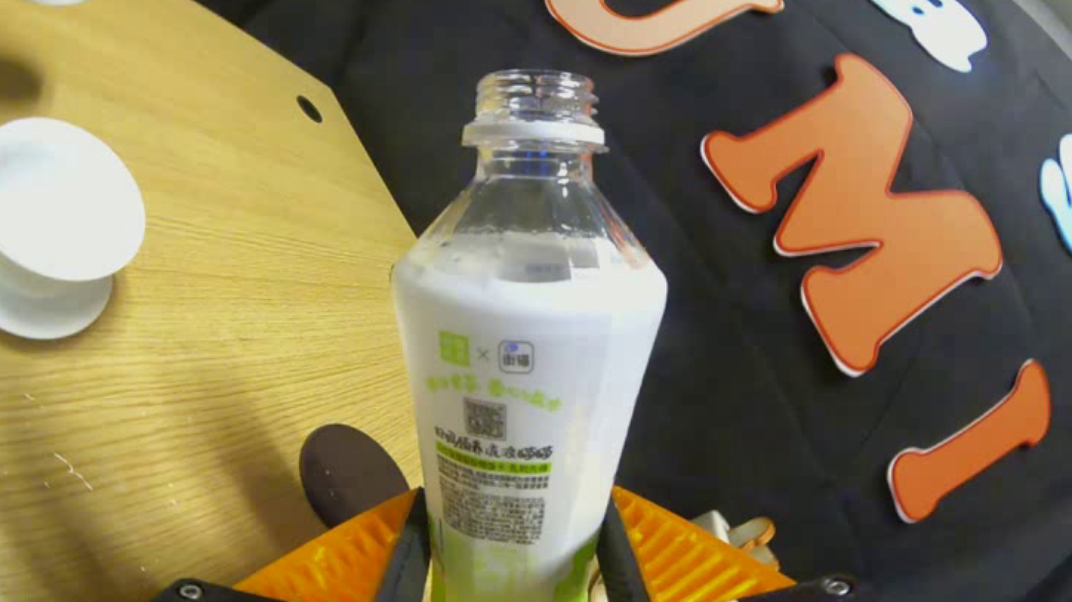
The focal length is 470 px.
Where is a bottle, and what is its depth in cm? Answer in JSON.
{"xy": [527, 280], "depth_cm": 8.0}
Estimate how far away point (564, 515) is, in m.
0.096
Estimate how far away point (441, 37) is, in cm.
55.7
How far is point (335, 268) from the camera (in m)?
0.427
